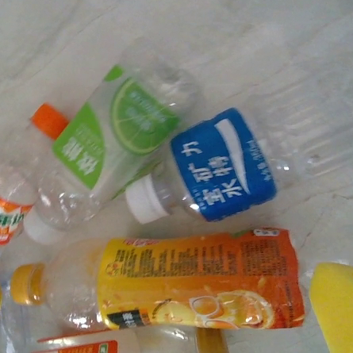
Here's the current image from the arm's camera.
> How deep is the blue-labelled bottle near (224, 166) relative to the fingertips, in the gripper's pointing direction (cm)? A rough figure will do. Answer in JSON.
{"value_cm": 9}
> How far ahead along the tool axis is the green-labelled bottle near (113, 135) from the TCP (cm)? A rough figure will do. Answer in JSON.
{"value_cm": 11}
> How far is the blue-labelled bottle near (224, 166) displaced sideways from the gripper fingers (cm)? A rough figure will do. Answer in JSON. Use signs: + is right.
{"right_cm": 4}
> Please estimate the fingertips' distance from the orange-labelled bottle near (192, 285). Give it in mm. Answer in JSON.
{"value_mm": 104}
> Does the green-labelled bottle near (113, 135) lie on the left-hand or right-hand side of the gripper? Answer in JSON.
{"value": "left"}
